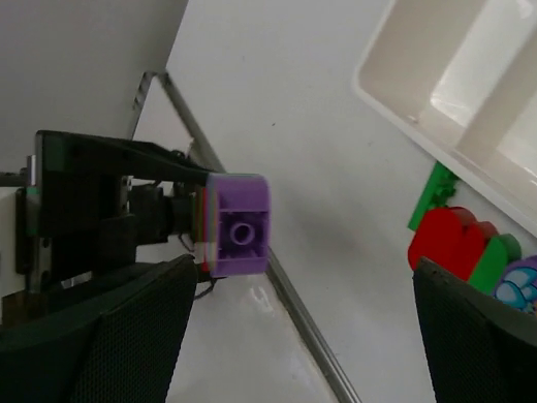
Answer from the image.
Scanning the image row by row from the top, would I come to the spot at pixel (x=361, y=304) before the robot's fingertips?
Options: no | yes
no
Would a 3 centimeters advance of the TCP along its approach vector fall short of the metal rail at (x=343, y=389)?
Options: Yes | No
Yes
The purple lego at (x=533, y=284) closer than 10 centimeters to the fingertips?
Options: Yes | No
No
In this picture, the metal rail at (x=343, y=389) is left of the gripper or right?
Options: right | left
right
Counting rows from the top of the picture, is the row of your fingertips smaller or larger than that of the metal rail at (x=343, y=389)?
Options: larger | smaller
smaller
